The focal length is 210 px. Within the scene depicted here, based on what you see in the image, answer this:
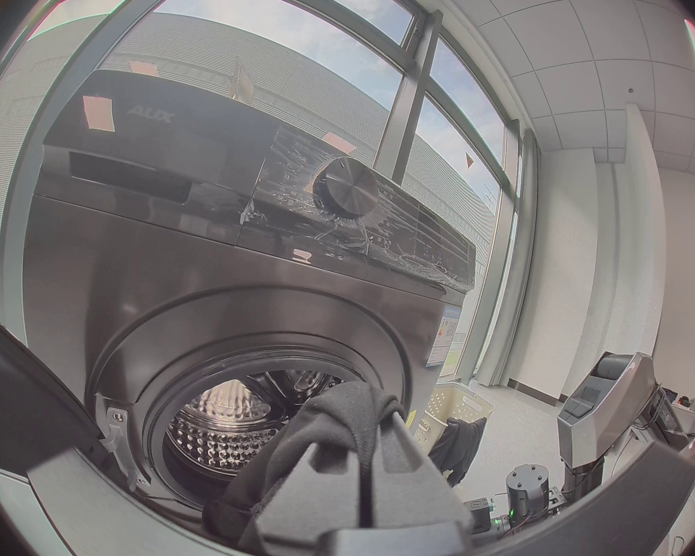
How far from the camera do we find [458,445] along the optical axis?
0.48 metres

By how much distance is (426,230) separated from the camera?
267 mm

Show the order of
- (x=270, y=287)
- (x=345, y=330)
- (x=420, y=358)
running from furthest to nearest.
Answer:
(x=420, y=358), (x=345, y=330), (x=270, y=287)

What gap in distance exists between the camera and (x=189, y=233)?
13.8cm

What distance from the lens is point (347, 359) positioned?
0.811 ft

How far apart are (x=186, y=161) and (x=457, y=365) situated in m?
2.20

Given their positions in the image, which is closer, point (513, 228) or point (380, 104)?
point (380, 104)

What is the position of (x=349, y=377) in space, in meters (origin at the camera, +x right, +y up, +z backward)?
(0.001, -0.122, -0.242)

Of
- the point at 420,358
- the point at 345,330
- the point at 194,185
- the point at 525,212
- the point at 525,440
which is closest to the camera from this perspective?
the point at 194,185

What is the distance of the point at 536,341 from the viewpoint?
1548 mm

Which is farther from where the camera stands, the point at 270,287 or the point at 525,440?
the point at 525,440

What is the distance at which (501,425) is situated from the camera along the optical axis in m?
1.02

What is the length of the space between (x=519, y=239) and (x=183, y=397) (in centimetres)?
250.0

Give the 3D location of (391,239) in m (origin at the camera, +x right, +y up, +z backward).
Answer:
(0.049, 0.044, -0.229)

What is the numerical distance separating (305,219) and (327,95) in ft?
3.47

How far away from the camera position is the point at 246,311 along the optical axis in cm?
17.8

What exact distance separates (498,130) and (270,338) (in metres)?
2.71

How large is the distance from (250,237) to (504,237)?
221.1cm

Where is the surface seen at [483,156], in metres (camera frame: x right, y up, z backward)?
(1.150, 1.056, -1.423)

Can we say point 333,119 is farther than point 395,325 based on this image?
Yes

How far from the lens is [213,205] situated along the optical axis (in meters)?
0.14

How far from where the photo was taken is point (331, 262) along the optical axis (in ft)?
0.66

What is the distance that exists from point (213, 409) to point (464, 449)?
0.73 metres
